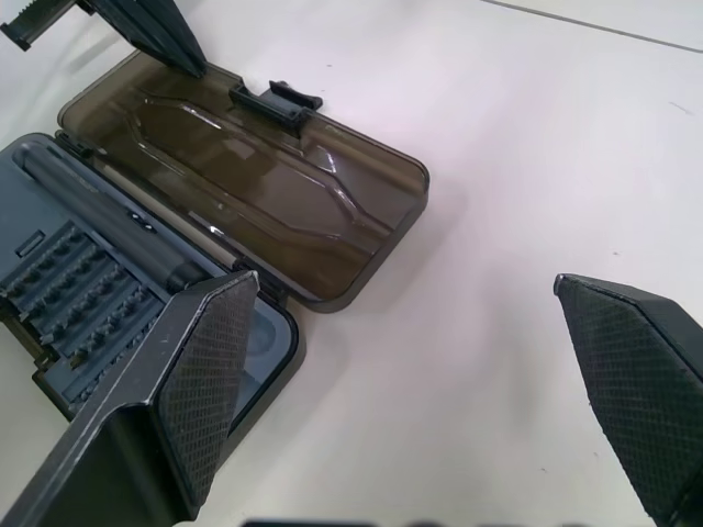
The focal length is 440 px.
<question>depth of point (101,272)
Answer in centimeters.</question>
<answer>Roughly 19.3 cm from the viewpoint.</answer>
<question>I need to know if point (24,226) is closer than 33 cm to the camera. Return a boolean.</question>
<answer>true</answer>
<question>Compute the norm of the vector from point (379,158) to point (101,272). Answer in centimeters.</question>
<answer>Estimated: 13.8 cm.</answer>
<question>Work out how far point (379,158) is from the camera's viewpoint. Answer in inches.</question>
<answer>I'd say 8.2 in.</answer>
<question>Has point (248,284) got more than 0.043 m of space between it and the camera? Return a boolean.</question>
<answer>true</answer>
